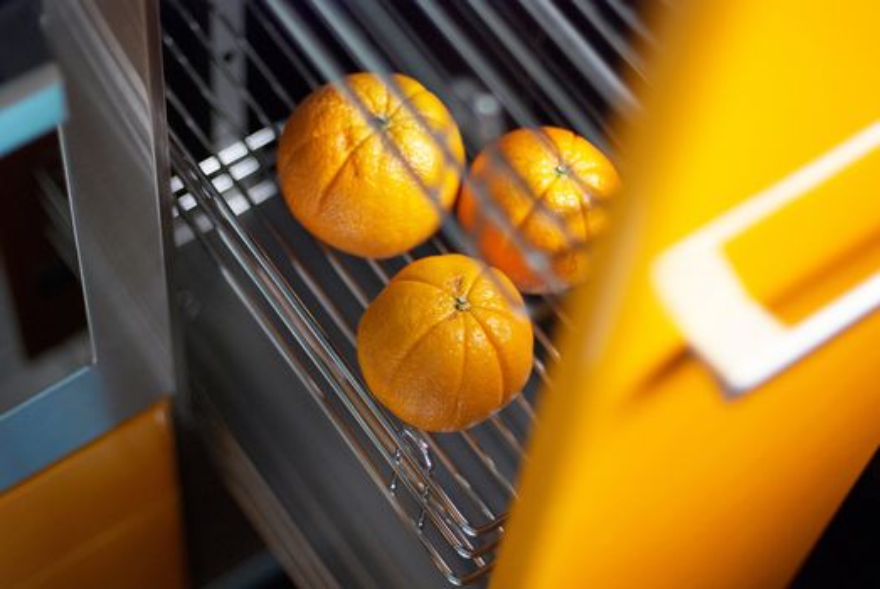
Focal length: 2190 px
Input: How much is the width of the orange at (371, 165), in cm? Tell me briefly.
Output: Probably around 8.0cm.
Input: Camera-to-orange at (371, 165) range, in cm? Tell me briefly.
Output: 93.3cm from the camera.
